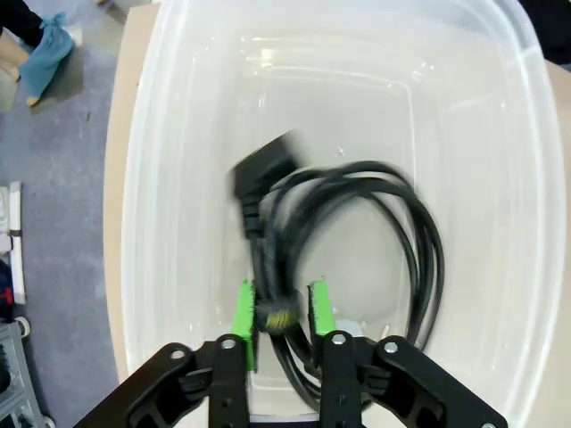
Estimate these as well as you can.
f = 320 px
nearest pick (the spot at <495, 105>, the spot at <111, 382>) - The spot at <495, 105>
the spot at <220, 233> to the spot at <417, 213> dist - 136 millimeters
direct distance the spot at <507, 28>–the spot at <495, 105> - 54 millimeters
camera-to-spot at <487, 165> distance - 183 millimeters
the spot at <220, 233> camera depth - 219 millimeters
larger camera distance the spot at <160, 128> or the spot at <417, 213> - The spot at <417, 213>
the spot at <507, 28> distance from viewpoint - 141 millimeters
